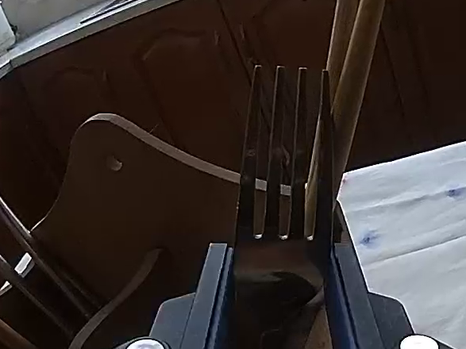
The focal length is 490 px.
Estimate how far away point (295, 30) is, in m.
1.146
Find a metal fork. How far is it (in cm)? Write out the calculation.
Location: (280, 129)
Opposite edges: (240, 173), (332, 179)
Apparent size = √((332 − 240)² + (179 − 173)²) = 92 px
Real size ≈ 2.3 cm
Distance = focal length × real size / apparent size = 490 × 2.3 / 92 = 12.2 cm
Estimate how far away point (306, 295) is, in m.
0.123
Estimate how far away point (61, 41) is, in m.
1.263
